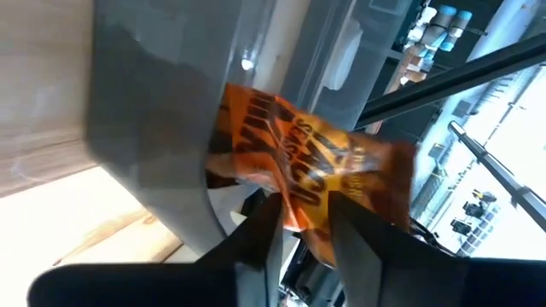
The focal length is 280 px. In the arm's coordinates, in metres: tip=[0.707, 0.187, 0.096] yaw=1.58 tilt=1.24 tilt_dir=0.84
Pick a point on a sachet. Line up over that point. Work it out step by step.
Sachet: pixel (316, 184)
Going straight down, the gripper lands at: (139, 131)
Error right in the picture ≈ 0.005 m
Error up in the picture ≈ 0.011 m (measured parallel to the ground, though from here the point appears below the landing spot)
Picture right, in the arm's axes = (cos(yaw), sin(yaw)) = (cos(1.58), sin(1.58)) = (-0.009, 1.000)
Picture up, in the arm's axes = (-sin(yaw), cos(yaw)) = (-1.000, -0.009)
Move = error right · picture right + error up · picture up = 0.005 · (-0.009, 1.000) + 0.011 · (-1.000, -0.009) = (-0.011, 0.005) m
Goal = tip + move = (0.707, 0.187) + (-0.011, 0.005) = (0.696, 0.192) m
Length of the move = √((-0.011)² + 0.005²) = 0.012 m
Lined up before moving (within 0.02 m)? 0.012 < 0.02, so yes
